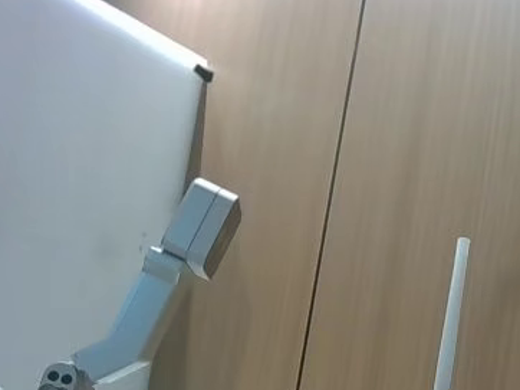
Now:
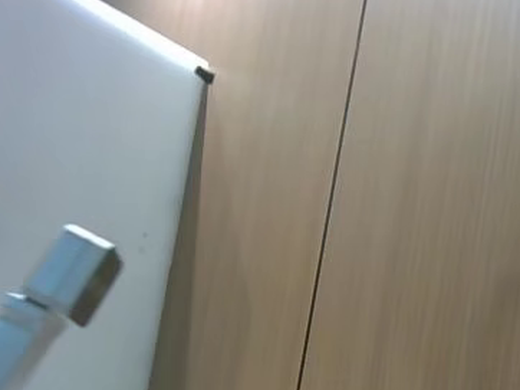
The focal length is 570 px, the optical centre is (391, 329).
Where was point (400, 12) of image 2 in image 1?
[399, 9]
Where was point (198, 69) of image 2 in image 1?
[197, 68]
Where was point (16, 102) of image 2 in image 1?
[15, 101]
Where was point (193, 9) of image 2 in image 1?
[192, 7]
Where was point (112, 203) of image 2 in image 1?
[112, 201]
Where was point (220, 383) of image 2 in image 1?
[220, 381]
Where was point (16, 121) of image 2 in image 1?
[15, 119]
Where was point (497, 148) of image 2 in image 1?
[496, 145]
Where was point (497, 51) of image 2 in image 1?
[496, 47]
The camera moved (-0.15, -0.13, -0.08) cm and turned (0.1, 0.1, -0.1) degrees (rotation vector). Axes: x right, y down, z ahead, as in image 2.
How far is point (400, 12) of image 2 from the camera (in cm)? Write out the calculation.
Match in image 1: (399, 9)
Lens distortion: small
With the camera's turn undone = (399, 9) rotated by (-0.1, -0.1, 0.1) degrees = (399, 10)
Shift in y = 10 - 12 = -2 px, too small to triangulate
Depth ≈ 68.5 cm
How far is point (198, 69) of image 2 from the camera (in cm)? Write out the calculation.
Match in image 1: (197, 68)
Lens distortion: small
With the camera's turn undone = (197, 68) rotated by (-0.1, -0.1, 0.1) degrees = (196, 69)
Shift in x = 196 - 198 = -2 px, too small to triangulate
Depth ≈ 95.6 cm
